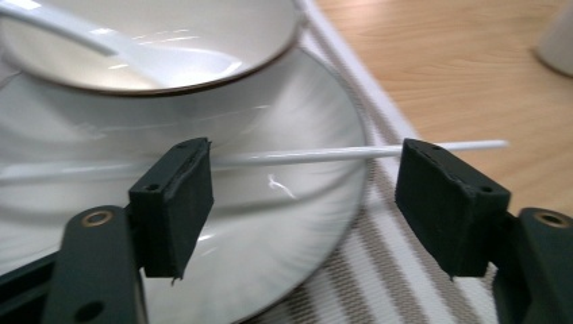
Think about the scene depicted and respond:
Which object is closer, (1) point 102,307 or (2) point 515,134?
(1) point 102,307

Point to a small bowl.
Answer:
[223, 24]

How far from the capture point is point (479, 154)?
0.608 feet

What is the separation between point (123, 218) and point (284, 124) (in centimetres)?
12.3

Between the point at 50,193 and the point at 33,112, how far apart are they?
44 mm

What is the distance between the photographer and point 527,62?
25.5 cm

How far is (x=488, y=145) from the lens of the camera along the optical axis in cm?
18.9

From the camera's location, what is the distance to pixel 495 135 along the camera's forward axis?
197 millimetres

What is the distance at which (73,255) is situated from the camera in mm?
57

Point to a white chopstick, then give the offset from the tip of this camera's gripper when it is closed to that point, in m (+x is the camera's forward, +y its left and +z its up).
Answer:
(325, 155), offset (0.042, -0.010, 0.009)

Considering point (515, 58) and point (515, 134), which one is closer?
point (515, 134)

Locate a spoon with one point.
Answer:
(102, 43)

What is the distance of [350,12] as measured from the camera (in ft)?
0.906

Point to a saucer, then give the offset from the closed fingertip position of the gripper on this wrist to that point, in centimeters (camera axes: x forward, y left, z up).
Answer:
(297, 223), offset (2.2, 0.5, -2.2)

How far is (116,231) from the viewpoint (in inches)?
2.49

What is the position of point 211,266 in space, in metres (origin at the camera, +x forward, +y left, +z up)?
(0.123, 0.031, -0.044)

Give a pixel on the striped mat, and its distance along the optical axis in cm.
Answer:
[397,269], 13.7 cm

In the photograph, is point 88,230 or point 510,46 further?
point 510,46

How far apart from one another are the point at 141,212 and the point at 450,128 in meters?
0.197

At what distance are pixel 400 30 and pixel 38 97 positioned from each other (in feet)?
0.900

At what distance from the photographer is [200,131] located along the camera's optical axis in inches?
3.97

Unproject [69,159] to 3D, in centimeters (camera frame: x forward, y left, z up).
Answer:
(14.6, 10.9, 0.1)
